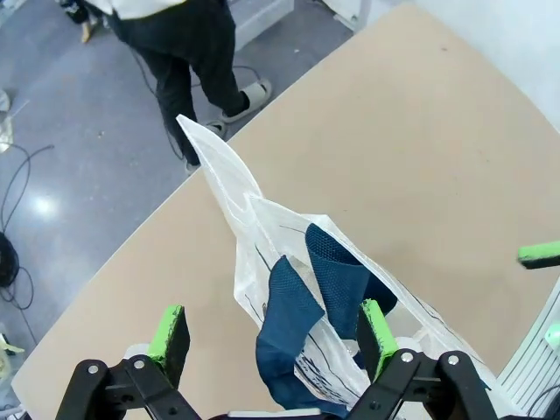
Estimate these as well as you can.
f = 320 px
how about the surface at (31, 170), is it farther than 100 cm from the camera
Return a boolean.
True

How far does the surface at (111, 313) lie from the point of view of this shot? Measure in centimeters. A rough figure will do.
43 cm

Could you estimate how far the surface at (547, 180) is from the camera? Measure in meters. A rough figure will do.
0.42 m

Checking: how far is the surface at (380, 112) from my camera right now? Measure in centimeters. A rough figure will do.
47 cm

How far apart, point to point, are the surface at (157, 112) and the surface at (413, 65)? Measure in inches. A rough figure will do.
53 in

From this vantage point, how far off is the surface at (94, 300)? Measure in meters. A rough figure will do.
0.44 m

